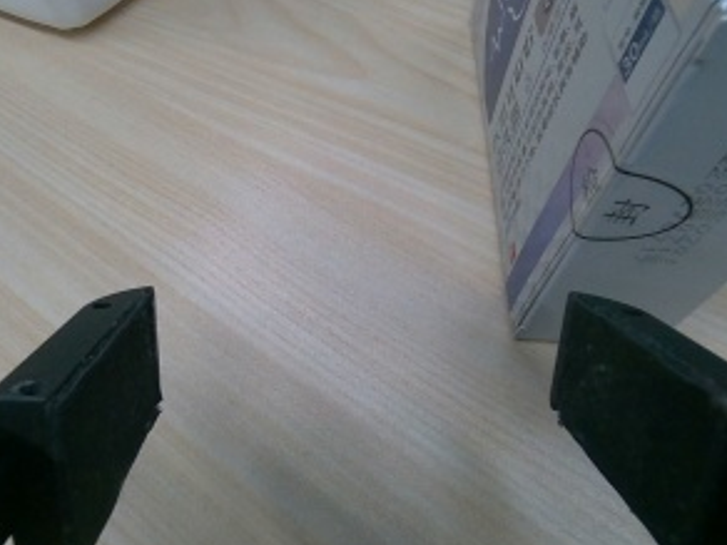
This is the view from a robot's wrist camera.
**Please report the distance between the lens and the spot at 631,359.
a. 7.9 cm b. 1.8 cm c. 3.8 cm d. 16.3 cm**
a

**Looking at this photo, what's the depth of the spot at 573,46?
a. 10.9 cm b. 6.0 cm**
a

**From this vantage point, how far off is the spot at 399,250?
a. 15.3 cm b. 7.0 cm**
a

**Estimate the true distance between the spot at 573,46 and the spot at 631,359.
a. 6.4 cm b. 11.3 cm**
a

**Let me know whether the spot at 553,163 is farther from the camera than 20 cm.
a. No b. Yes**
a

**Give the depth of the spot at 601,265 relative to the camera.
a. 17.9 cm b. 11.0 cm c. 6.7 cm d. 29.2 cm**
b

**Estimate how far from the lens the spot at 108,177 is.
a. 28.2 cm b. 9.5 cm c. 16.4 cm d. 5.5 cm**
c

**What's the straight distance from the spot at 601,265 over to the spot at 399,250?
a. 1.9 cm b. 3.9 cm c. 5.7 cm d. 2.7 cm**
c

